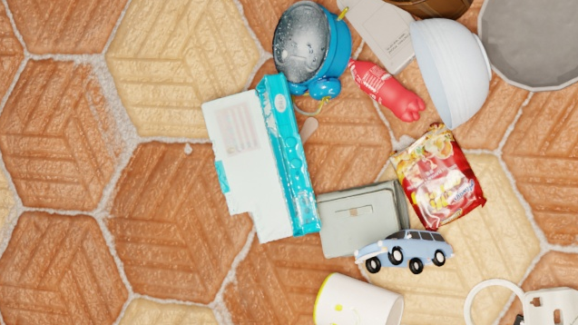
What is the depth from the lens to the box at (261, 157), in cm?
120.7
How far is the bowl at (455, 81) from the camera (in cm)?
110.4
